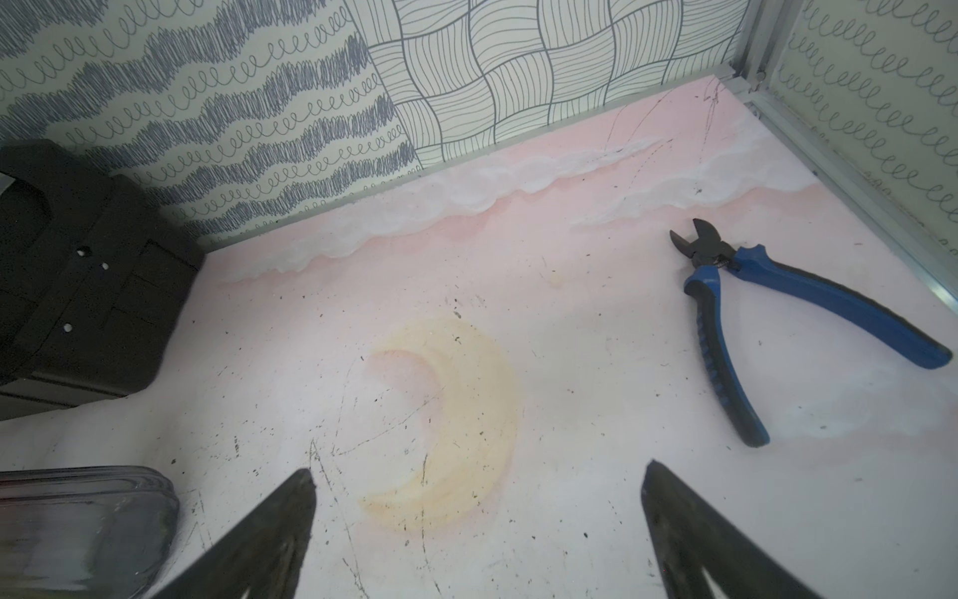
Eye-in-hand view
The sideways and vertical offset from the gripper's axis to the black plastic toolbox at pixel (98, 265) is 14.4in left and 1.4in down.
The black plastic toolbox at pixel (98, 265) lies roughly 17.2in from the fingertips.
